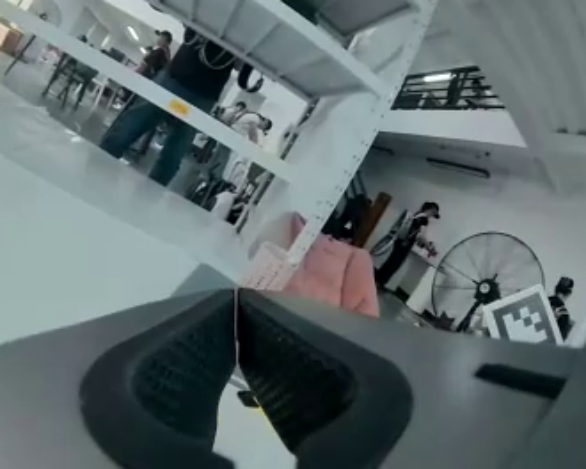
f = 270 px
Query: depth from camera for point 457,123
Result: 151.1 in from the camera.
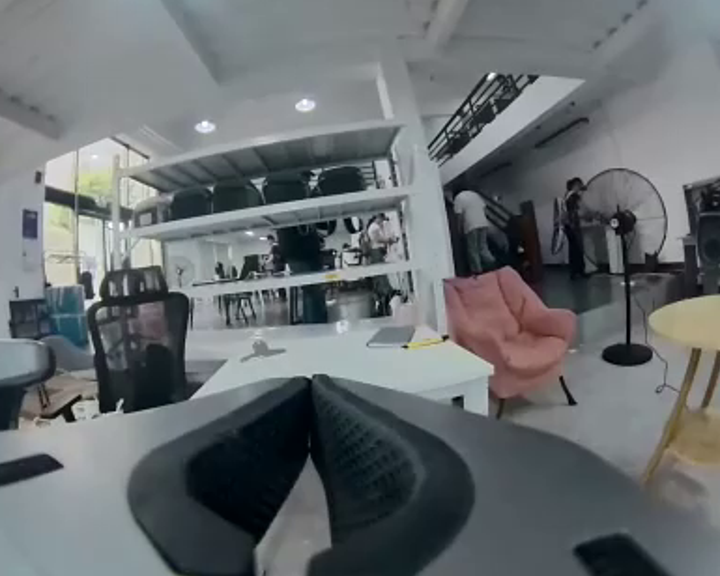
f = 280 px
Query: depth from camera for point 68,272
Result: 142.0 in from the camera.
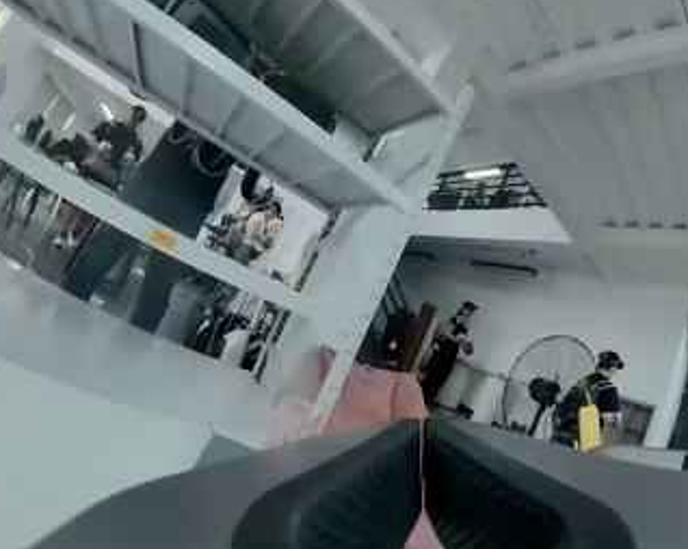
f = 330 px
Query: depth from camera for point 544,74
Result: 64.6 in from the camera.
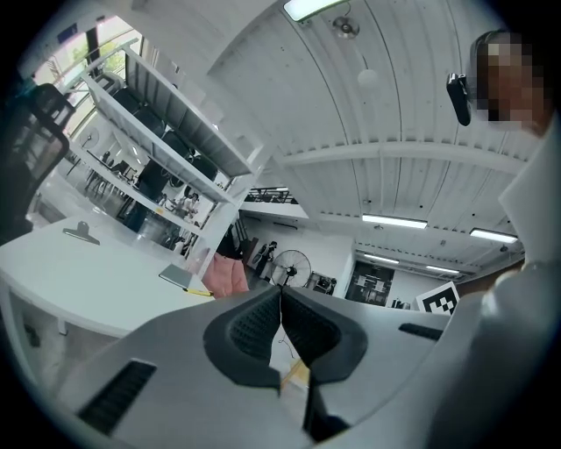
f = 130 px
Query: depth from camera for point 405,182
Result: 72.0 in from the camera.
